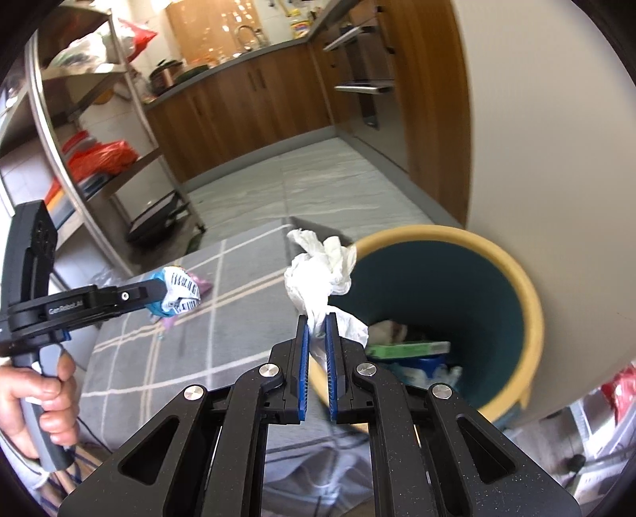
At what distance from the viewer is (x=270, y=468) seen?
183mm

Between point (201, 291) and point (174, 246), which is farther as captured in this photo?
point (174, 246)

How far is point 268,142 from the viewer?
154.4 cm

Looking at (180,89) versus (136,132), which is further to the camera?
(180,89)

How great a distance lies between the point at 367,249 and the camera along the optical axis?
0.31 metres

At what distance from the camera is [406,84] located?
1.544 ft

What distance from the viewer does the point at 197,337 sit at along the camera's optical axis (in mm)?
316

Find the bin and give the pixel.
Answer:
[529,302]

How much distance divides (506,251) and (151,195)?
145.0cm

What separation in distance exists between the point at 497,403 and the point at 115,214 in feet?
4.46

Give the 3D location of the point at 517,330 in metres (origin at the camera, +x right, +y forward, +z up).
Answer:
(0.213, 0.191, -0.073)

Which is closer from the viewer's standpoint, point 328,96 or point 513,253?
point 513,253

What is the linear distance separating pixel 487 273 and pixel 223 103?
1.71m

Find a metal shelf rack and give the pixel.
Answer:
(72,131)

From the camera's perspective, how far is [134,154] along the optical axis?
0.55 m

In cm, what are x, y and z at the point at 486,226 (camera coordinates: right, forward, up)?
(23.1, 27.8, 5.0)

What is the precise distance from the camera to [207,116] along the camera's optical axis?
4.329 ft

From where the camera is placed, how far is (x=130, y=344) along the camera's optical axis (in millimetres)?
335

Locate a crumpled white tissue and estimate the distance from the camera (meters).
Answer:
(318,270), 0.144 meters

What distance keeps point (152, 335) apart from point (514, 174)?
22.40 inches
